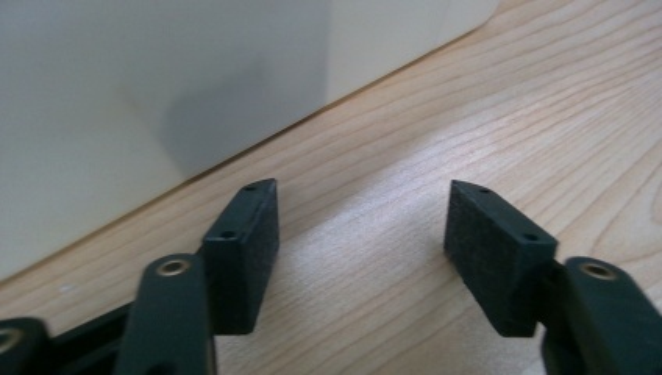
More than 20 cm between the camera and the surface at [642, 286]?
no
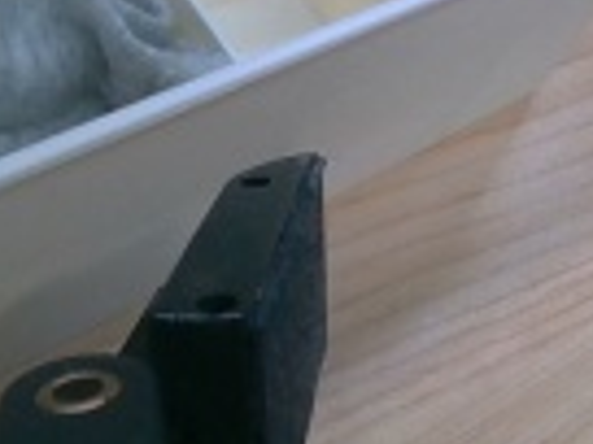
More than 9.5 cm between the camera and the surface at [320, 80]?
yes
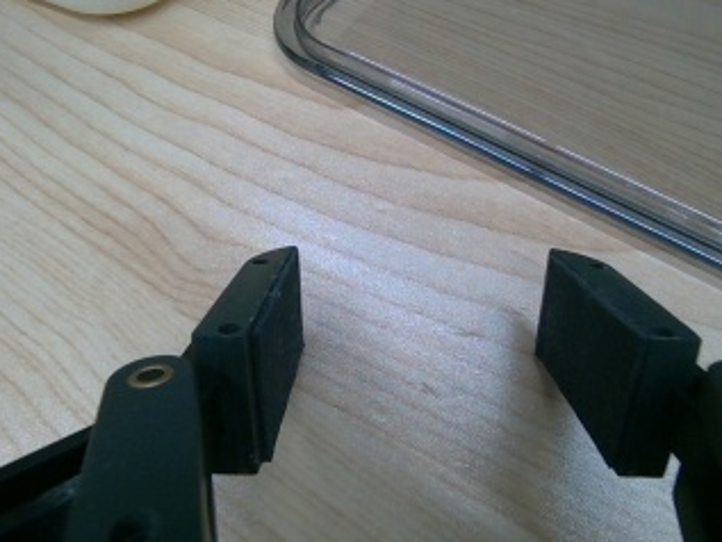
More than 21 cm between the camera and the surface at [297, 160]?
no
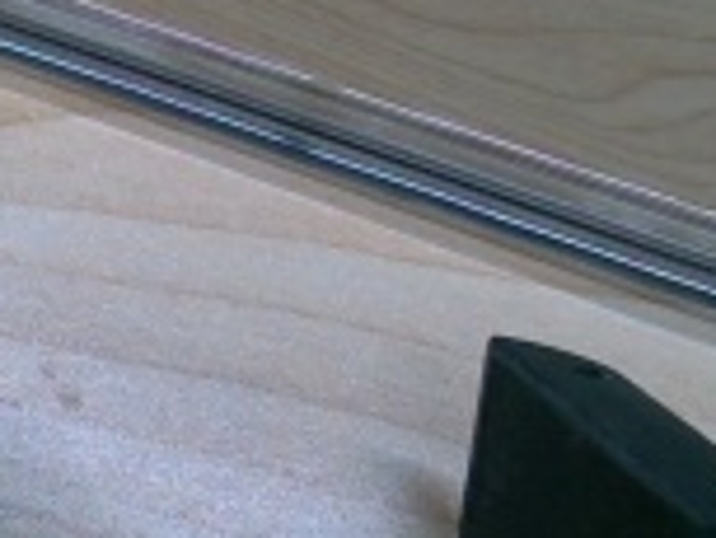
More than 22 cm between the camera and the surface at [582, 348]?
no
